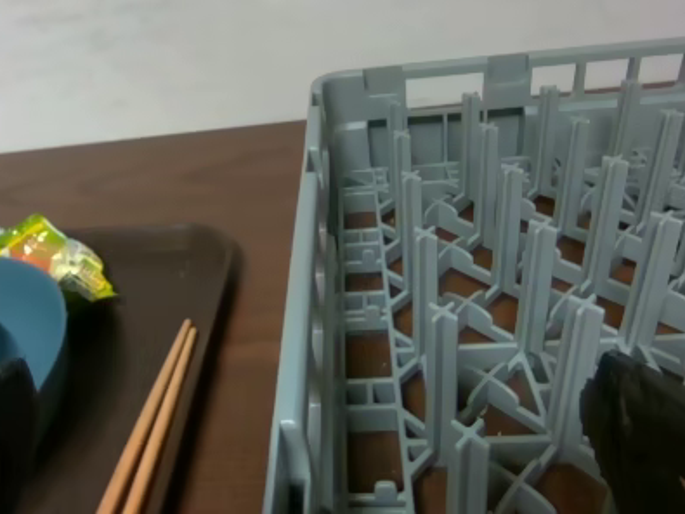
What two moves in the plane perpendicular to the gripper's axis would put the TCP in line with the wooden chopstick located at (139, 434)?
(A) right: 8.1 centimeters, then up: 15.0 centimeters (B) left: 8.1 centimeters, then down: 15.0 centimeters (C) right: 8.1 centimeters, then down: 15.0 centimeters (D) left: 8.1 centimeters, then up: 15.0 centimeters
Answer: B
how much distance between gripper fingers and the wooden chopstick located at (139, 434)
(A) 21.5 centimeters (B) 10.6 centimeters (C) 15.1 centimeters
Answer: A
